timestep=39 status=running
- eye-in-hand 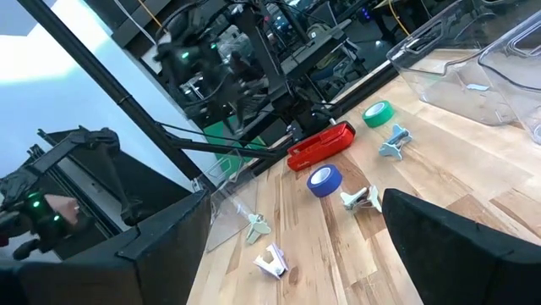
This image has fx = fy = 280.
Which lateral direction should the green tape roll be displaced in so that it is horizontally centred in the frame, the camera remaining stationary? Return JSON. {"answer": "left"}
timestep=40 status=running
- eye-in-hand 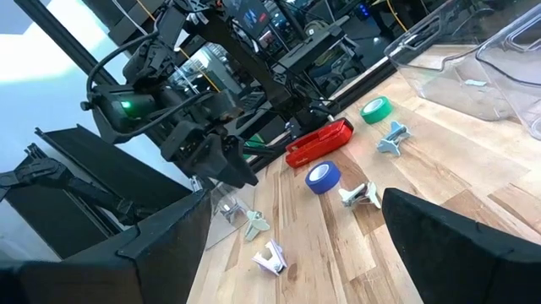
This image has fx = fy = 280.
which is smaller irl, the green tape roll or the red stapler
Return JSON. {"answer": "green tape roll"}
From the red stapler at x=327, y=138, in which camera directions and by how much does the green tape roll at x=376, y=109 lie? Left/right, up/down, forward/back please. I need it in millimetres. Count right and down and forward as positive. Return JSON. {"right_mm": 92, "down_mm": -56, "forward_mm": -34}
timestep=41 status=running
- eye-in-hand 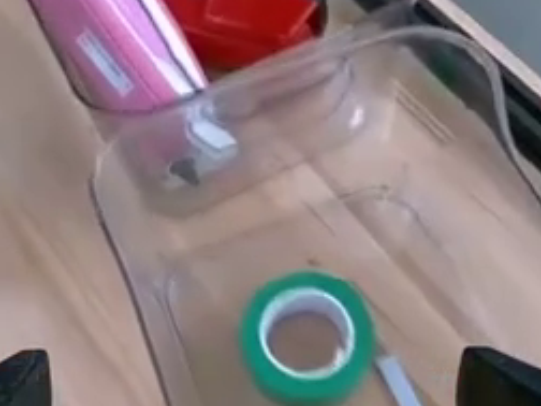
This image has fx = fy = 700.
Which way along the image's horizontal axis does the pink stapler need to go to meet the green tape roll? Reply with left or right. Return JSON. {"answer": "right"}
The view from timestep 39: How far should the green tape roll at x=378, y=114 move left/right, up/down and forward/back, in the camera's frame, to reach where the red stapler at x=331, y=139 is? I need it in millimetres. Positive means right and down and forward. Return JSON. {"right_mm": -87, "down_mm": 51, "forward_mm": 29}
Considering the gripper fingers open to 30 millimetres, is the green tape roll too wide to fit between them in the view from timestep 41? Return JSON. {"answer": true}
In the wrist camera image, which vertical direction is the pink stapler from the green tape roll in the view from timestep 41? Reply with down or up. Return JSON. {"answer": "up"}
